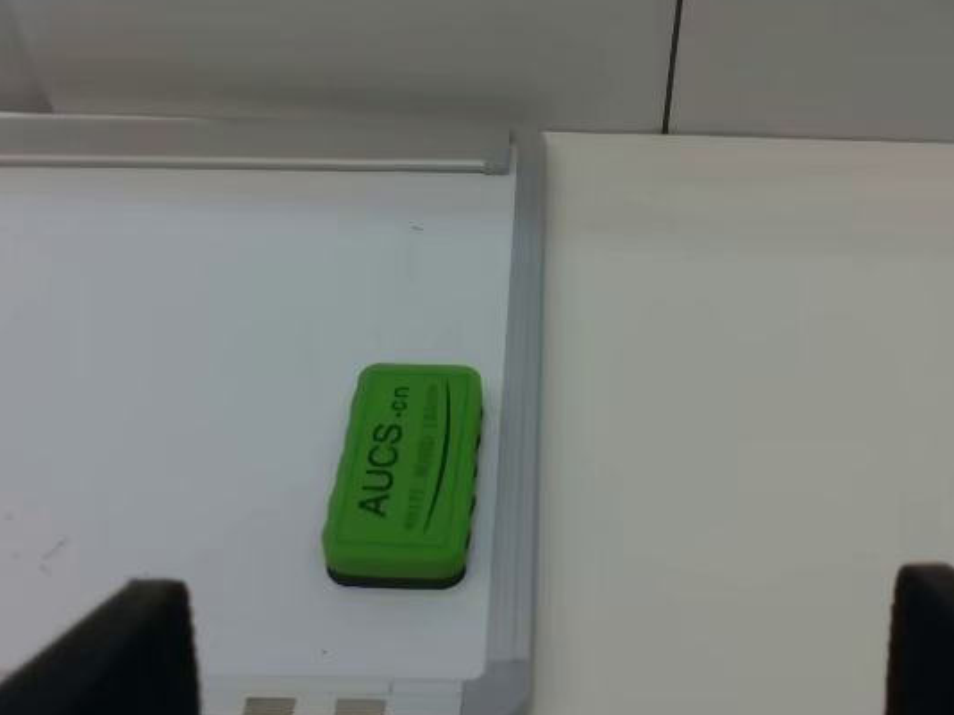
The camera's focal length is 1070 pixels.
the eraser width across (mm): 58
